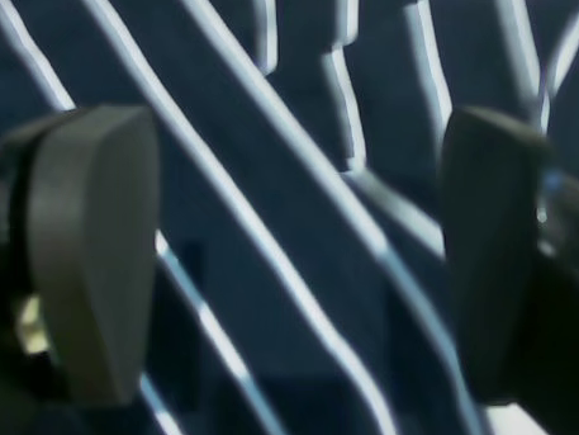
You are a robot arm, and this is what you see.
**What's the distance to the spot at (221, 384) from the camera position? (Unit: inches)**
8.7 inches

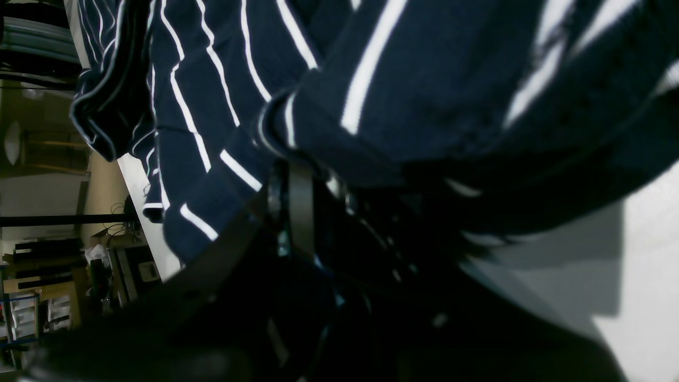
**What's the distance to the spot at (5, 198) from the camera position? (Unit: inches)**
108.0 inches

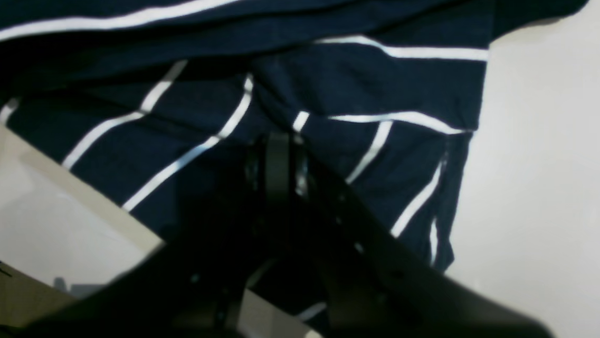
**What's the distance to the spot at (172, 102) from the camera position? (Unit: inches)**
4.1 inches

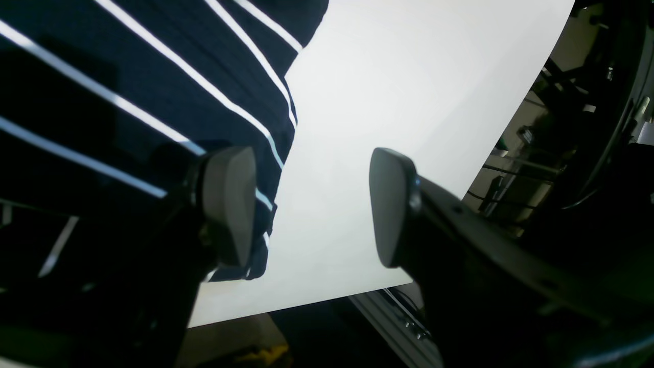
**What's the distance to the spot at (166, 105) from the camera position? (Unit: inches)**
5.3 inches

